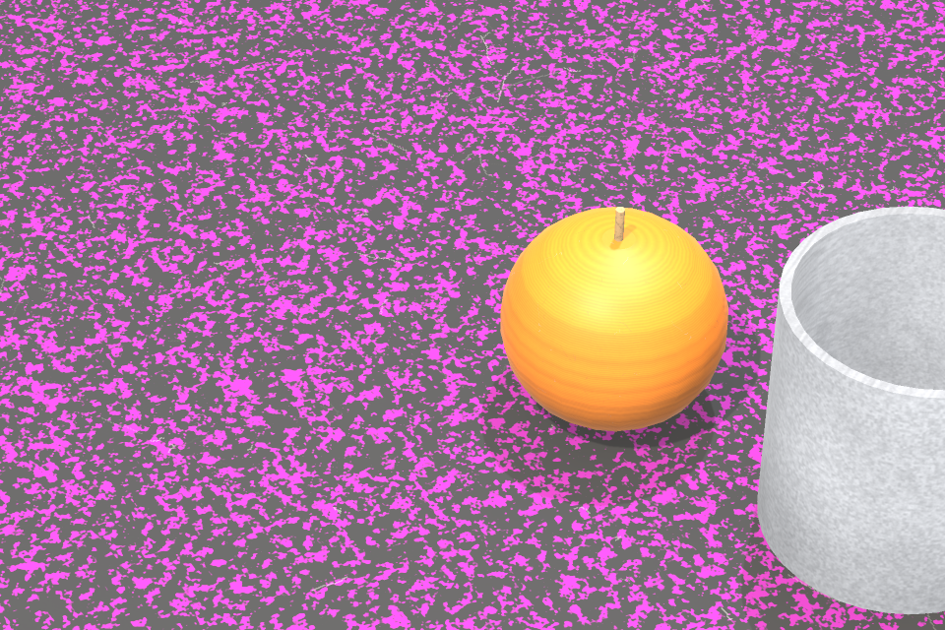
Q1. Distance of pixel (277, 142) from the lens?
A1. 96.0 cm

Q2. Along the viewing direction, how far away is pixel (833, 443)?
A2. 78.4 cm

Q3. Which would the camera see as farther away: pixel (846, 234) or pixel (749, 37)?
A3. pixel (749, 37)

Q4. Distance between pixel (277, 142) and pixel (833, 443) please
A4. 24.7 cm

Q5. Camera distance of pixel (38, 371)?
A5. 87.9 cm

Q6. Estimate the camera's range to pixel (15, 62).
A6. 98.9 cm

